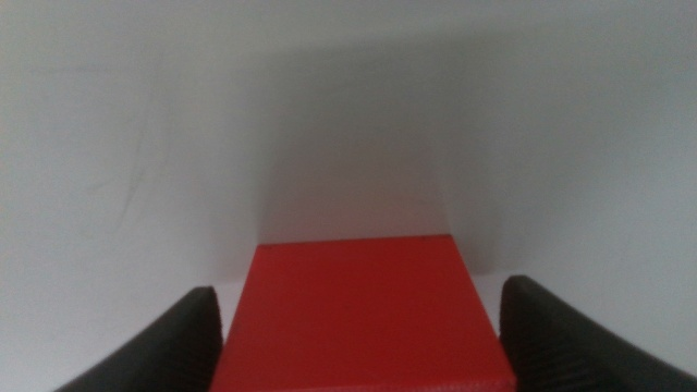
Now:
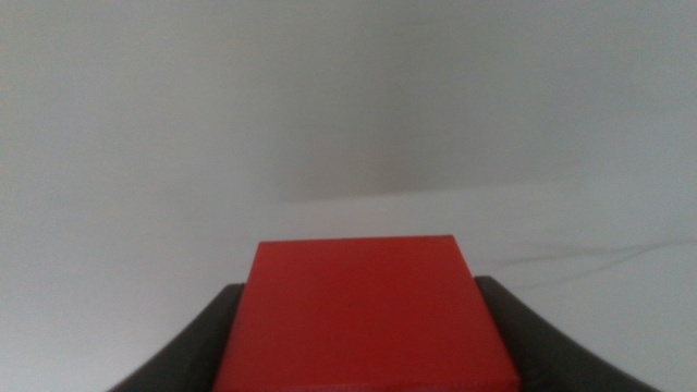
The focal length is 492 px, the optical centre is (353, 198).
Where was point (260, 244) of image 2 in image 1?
moved
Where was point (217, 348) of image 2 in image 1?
on the gripper
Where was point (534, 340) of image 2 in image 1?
on the gripper
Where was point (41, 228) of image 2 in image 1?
[665, 37]
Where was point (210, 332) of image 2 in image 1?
on the gripper
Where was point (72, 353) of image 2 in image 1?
[656, 243]
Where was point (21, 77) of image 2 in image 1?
out of view
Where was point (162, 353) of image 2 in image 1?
on the gripper
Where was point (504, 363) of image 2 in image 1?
on the gripper
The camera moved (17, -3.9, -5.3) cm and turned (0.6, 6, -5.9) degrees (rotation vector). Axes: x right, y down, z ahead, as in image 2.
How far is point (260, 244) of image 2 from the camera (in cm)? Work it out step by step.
Match in image 1: it moved, so can't triangulate
Estimated depth ≈ 13.1 cm
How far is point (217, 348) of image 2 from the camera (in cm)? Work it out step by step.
Match in image 1: it moves with the camera, so can't triangulate
Estimated depth ≈ 9.0 cm
